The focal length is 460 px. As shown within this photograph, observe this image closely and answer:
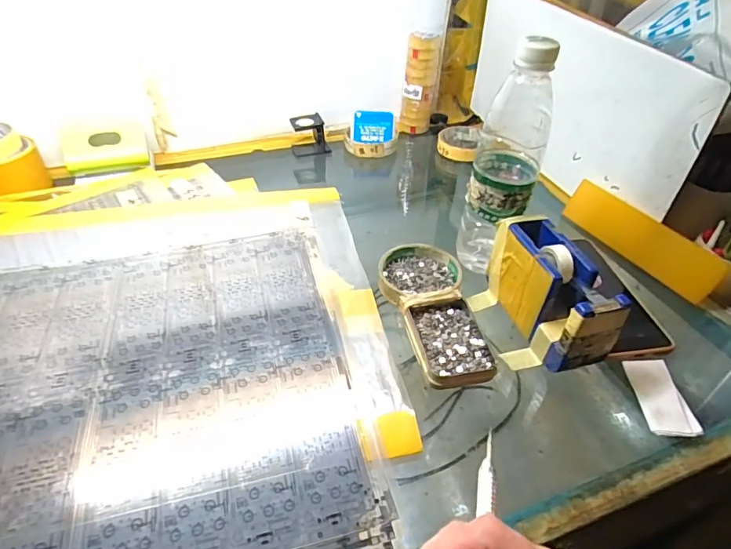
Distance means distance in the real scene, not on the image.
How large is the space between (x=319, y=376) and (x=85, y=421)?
174 mm

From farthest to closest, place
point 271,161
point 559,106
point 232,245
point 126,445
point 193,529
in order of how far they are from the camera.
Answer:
point 271,161
point 559,106
point 232,245
point 126,445
point 193,529

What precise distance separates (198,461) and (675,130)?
20.98 inches

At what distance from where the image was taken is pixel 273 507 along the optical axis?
303mm

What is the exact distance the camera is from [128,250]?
50.2 centimetres

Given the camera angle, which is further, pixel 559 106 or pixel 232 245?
pixel 559 106

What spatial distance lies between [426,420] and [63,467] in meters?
0.37

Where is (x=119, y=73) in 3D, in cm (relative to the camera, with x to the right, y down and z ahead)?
(-34.9, -28.5, 65.8)

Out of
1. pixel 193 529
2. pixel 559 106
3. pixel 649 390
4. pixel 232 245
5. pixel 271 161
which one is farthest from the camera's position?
pixel 271 161

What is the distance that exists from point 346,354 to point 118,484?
0.608 ft

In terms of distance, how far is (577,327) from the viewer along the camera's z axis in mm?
357

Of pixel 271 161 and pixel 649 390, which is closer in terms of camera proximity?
pixel 649 390

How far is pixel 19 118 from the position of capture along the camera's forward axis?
624 mm

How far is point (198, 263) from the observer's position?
48.5cm

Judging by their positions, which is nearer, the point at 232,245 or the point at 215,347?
the point at 215,347

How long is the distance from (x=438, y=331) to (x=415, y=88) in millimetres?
465

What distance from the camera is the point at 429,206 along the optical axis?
3.149 feet

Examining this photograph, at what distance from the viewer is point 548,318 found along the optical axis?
1.349 feet

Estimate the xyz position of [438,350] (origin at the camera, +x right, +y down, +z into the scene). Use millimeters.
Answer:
(64, 66, 406)

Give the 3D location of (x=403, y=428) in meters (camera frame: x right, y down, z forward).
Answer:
(0.028, 0.115, 0.345)

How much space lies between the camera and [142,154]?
2.043 feet

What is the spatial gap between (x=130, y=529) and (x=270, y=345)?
161 mm

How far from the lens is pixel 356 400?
1.186 ft
